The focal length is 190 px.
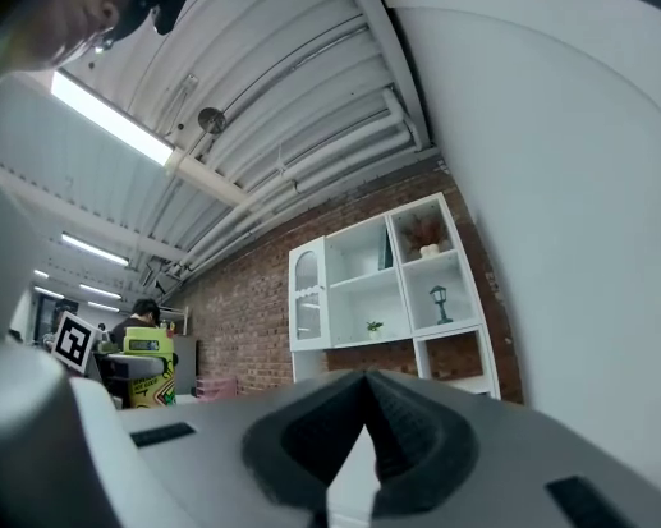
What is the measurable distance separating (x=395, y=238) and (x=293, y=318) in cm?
74.0

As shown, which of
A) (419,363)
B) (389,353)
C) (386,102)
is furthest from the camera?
(386,102)

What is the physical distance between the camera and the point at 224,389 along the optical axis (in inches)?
66.63

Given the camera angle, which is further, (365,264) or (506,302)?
(365,264)

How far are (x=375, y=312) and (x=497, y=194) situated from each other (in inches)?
34.46

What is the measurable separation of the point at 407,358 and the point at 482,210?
0.922 m

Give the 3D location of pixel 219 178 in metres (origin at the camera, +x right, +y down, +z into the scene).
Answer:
(-1.203, -0.908, 1.895)

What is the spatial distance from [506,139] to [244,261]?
2533 mm

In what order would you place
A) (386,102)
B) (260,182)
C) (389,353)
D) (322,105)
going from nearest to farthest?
(389,353), (386,102), (322,105), (260,182)

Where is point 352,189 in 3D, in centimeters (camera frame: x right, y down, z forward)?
(18.5, -67.5, 169.1)

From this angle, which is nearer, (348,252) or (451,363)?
(451,363)

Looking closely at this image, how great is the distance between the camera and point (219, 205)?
230.1cm

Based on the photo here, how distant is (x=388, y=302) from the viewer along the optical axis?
107.9 centimetres

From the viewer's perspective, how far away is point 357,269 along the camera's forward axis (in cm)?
126.4

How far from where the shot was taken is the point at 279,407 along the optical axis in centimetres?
6.2

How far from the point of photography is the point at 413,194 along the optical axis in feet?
4.299

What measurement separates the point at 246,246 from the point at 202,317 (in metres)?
1.340

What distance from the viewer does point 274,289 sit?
72.25 inches

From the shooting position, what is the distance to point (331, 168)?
4.739 ft

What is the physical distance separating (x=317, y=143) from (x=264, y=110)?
0.548 metres

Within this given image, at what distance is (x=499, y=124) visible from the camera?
1.256ft

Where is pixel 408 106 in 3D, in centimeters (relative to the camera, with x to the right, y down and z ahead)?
(52.1, -116.2, 111.9)

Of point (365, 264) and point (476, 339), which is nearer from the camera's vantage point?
point (476, 339)
